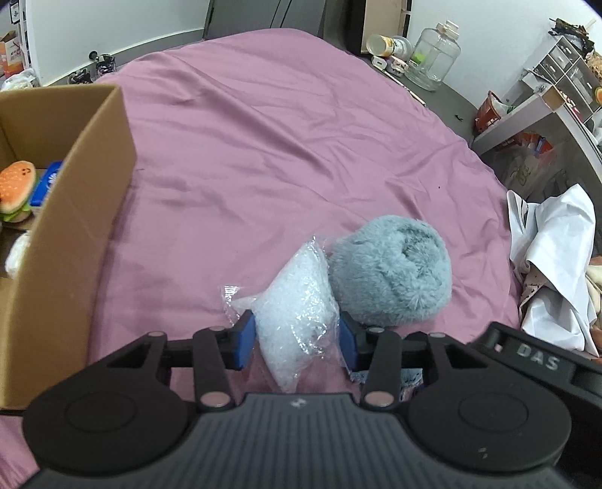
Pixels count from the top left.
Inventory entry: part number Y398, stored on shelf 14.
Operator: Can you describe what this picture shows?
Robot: A black gripper with blue-tipped fingers is at a clear bag of white material beside a fluffy grey-blue object on a cloth-covered surface, with an open cardboard box to the left and clutter in the background.
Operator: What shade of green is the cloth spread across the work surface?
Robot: It's pinkish purple, not green
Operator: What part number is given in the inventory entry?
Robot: The part number is Y398.
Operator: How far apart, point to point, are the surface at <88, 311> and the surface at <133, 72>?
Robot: 11.9 inches or so.
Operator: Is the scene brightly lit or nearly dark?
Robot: Brightly lit
